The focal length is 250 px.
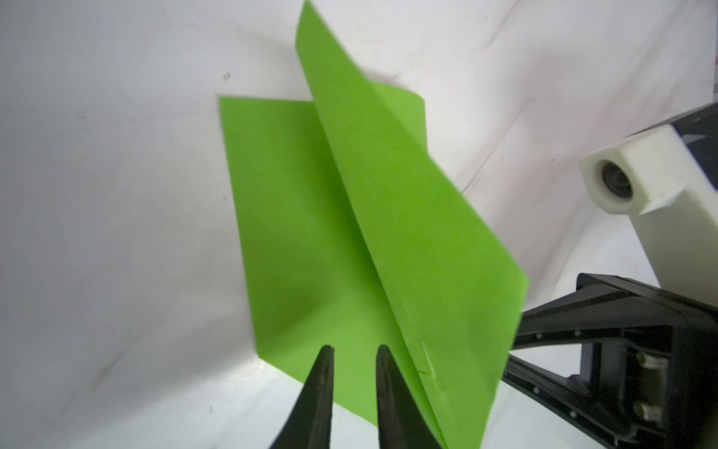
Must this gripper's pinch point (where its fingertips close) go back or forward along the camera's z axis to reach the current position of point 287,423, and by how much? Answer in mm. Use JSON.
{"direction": "back", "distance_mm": 32}

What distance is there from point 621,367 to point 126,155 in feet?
0.711

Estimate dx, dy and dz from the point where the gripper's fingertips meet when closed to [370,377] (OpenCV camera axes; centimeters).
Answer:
(0.9, 2.8, 4.0)

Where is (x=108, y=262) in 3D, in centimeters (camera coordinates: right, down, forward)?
(-8.3, 1.4, 8.4)

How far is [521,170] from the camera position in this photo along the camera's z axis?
0.172 meters

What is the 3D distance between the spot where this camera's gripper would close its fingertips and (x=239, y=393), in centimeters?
5.3

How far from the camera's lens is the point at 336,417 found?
0.422ft

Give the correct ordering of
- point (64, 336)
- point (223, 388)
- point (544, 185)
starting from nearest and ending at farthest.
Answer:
1. point (64, 336)
2. point (223, 388)
3. point (544, 185)

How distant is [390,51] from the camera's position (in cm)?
12.1

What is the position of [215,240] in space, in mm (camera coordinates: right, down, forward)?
(-54, 8, 97)

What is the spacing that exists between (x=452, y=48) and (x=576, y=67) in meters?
0.130

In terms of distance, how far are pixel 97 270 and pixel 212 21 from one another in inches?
3.51

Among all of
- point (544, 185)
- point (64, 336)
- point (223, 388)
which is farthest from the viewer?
point (544, 185)

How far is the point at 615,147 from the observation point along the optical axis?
4.61 inches

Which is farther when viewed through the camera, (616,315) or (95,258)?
(616,315)

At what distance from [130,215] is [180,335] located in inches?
1.75

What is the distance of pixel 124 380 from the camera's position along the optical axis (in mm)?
89

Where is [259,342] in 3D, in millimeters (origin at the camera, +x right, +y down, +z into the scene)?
(-41, 50, 108)

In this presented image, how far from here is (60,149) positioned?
0.252 ft

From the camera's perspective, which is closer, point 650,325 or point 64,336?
point 64,336

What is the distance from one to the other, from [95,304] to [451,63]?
18.4 centimetres

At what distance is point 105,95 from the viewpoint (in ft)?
0.262

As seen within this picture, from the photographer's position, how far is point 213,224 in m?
0.096

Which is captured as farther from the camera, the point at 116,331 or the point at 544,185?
the point at 544,185

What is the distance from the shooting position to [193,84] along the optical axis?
0.089 m

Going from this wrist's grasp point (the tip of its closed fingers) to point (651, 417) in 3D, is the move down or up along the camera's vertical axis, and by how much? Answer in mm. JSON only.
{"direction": "down", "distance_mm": 28}

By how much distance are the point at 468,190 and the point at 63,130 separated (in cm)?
17.4
